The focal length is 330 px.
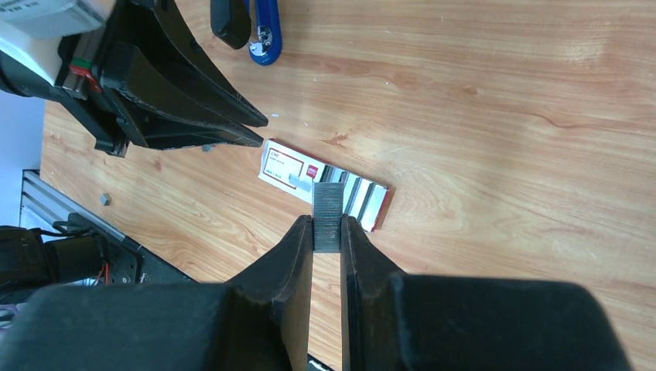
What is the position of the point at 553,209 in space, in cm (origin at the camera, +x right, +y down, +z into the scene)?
(14.8, 1.6, 21.2)

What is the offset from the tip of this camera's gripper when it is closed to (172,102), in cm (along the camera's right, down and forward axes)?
(-7.7, -6.2, 3.1)

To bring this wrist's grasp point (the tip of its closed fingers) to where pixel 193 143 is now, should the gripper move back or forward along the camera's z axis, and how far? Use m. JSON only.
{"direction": "forward", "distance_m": 0.092}

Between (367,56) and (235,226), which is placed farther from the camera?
(235,226)

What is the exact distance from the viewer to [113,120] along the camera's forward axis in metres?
0.198

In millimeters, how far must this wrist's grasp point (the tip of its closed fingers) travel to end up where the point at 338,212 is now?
20

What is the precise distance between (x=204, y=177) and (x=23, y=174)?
1.692 feet

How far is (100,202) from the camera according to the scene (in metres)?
0.500

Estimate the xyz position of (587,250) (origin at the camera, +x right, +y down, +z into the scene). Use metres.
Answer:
(0.164, 0.041, 0.204)

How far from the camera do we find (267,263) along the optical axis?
0.089 m

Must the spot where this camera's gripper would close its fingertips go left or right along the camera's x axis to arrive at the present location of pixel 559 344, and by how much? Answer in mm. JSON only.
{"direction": "right", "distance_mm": 27}

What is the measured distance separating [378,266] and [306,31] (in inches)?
10.63

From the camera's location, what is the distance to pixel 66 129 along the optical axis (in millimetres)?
547

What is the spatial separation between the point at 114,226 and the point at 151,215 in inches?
3.75

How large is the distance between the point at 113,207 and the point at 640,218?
1.882 ft

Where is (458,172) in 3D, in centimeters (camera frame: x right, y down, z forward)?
(9.7, -0.8, 24.1)

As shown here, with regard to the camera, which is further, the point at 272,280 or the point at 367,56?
the point at 367,56

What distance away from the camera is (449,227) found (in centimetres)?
24.6

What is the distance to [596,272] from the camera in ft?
0.665

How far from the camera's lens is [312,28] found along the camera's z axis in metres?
0.298

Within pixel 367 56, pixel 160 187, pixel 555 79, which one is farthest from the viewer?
pixel 160 187

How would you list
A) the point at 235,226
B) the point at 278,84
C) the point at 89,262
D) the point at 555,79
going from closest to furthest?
the point at 555,79
the point at 278,84
the point at 235,226
the point at 89,262

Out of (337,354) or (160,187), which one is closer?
(337,354)

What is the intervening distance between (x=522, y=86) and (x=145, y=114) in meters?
0.242

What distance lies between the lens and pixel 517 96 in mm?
220

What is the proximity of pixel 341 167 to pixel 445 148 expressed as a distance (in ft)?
0.287

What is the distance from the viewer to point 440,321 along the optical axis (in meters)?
0.031
